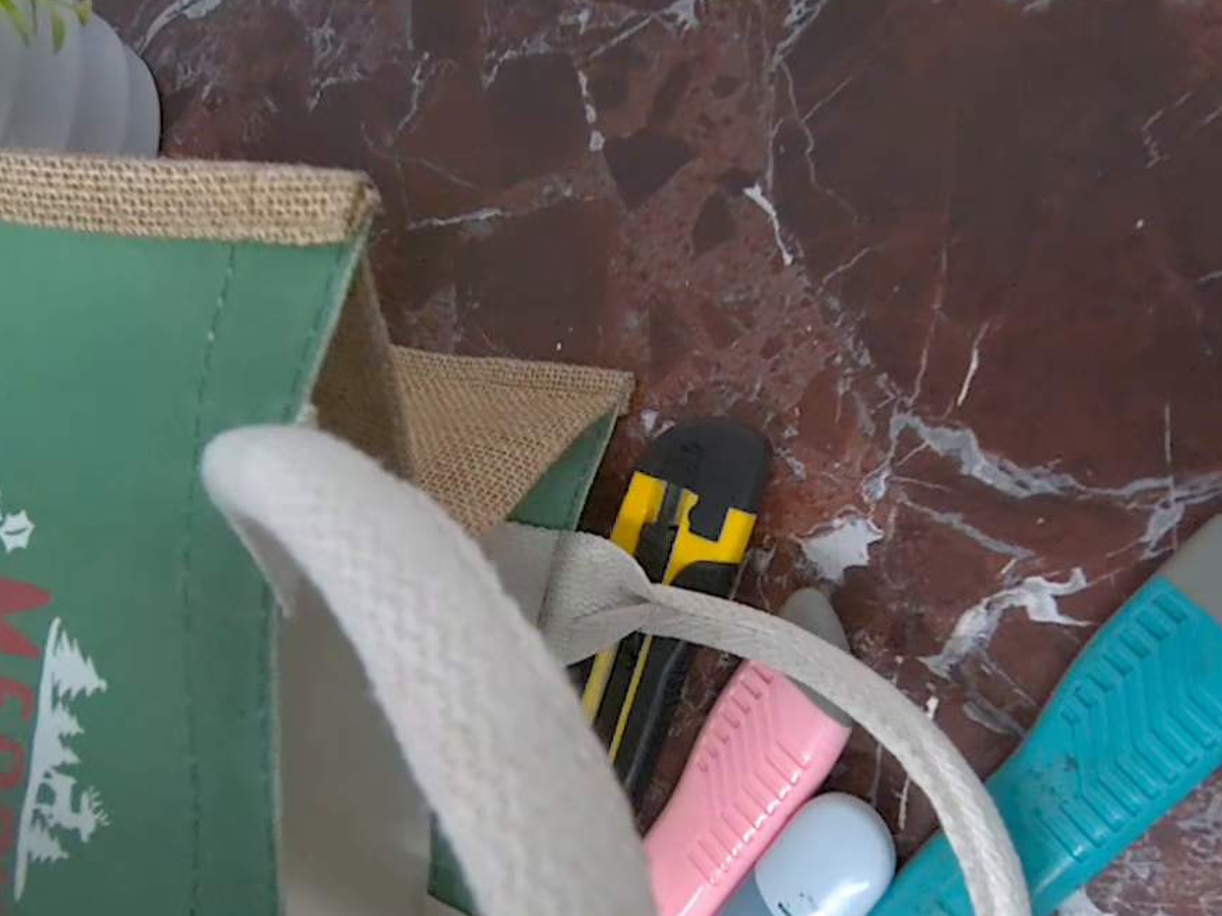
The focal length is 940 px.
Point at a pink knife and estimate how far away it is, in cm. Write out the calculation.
Location: (768, 736)
Edges: (676, 785), (768, 843)
Size in the image = sqrt((768 - 676)**2 + (843 - 785)**2) = 109 px
Actual size ~ 2.9 cm
Distance = focal length * actual size / size in the image = 940 * 2.9 / 109 = 25.0 cm
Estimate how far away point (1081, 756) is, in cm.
21.2
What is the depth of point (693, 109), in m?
0.287
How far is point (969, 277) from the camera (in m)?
0.244
